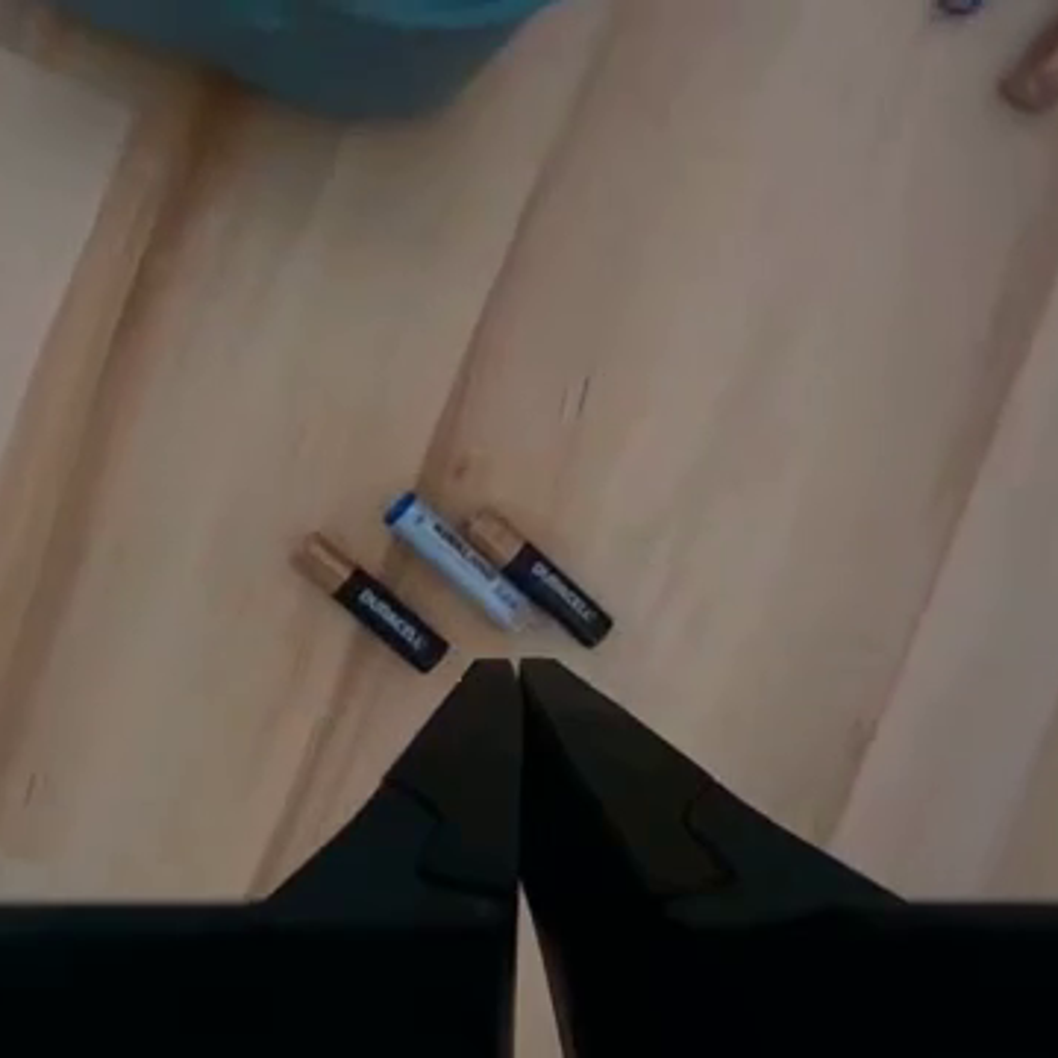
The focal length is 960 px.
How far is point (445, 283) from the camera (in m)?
0.230
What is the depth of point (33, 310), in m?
0.220
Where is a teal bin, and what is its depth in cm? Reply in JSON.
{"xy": [351, 57], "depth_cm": 17.3}
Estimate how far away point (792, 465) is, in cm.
24.3
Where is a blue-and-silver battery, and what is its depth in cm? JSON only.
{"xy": [424, 530], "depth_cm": 22.4}
